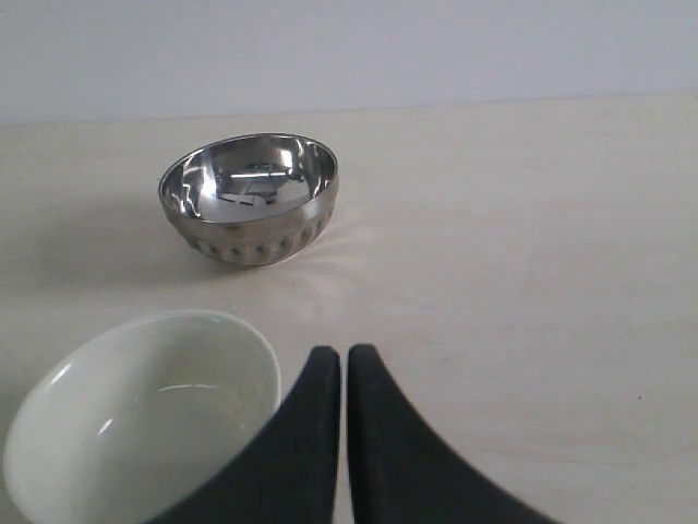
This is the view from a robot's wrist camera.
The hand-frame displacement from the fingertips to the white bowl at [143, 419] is 0.114m left, 0.131m down and 0.153m forward.
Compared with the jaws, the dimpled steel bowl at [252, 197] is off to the left.
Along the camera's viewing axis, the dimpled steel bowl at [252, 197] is 0.441m out.
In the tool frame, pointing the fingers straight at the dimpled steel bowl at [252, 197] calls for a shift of 0.074m left and 0.049m down.
